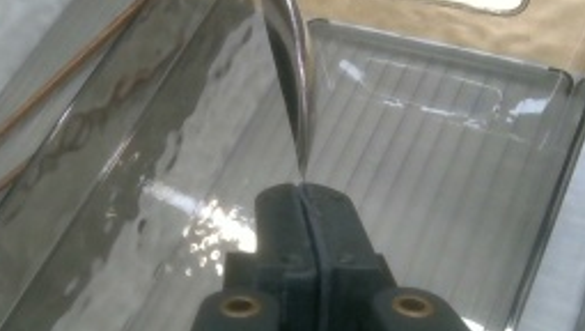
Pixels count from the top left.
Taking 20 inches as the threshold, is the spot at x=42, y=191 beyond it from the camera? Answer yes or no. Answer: No
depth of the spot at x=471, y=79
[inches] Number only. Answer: 10.5
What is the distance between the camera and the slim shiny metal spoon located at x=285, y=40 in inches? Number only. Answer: 4.9
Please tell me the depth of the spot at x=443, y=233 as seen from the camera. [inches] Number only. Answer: 9.2
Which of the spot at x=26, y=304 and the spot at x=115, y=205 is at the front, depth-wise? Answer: spot at x=26, y=304
